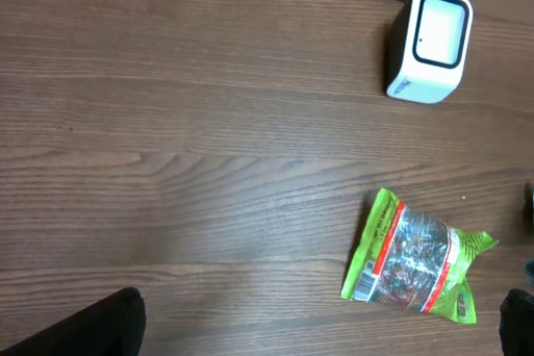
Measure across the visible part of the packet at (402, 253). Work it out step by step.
Physical span: about 13.5 cm
Endpoints: (360, 242), (465, 271)
Span in the image = sqrt((465 - 360)^2 + (271 - 242)^2) = 109 px
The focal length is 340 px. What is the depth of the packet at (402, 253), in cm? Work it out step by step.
Distance from the camera = focal length * physical span / span in the image = 340 * 13.5 / 109 = 42.1 cm
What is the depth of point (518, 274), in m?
0.50
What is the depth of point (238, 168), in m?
0.41
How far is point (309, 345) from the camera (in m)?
0.40
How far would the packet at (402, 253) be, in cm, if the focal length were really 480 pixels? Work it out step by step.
Distance from the camera = focal length * physical span / span in the image = 480 * 13.5 / 109 = 59.4 cm
